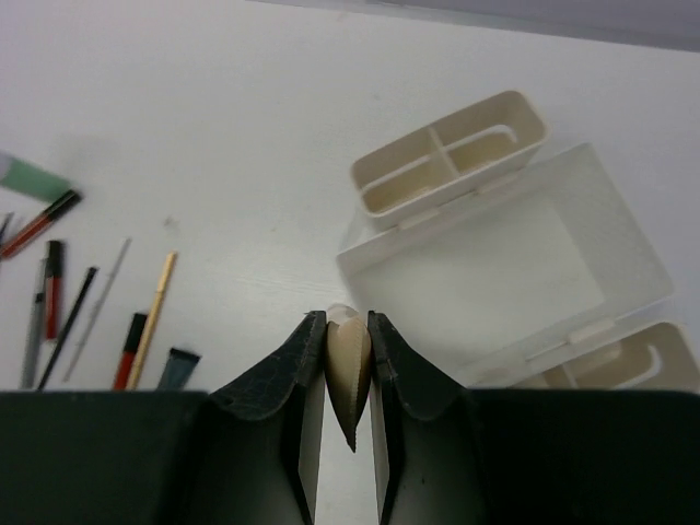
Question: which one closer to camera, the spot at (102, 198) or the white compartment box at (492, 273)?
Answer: white compartment box at (492, 273)

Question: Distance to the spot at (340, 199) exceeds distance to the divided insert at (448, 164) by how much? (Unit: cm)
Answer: 13.6

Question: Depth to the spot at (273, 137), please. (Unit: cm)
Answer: 43.3

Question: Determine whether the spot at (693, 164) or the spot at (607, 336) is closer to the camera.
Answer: spot at (607, 336)

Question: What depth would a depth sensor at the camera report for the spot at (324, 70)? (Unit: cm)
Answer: 43.8

